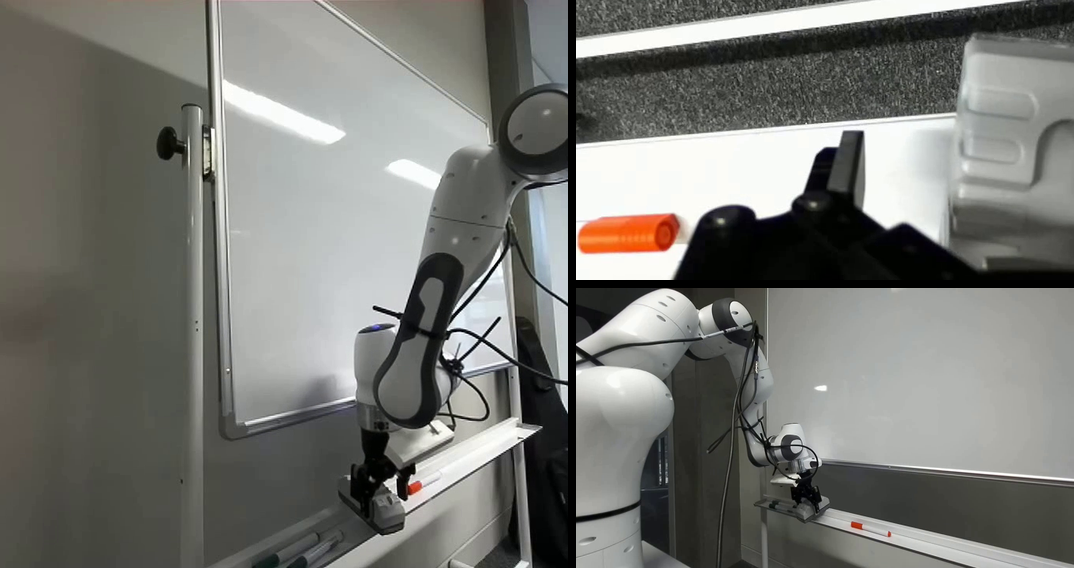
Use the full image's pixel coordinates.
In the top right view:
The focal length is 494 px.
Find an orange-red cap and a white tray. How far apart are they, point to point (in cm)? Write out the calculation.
Orange-red cap: pixel (629, 233), depth ≈ 22.8 cm
White tray: pixel (786, 174), depth ≈ 22.2 cm
Difference across the image ≈ 7.9 cm
Depth difference = 22.8 − 22.2 = 0.6 cm
Straight-line distance = √(difference across the image² + depth difference²) = √(7.9² + 0.6²) = 7.9 cm
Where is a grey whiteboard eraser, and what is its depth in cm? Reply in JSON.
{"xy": [1067, 102], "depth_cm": 13.9}
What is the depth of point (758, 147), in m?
0.22
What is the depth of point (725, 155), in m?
0.22
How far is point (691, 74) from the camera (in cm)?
98.2
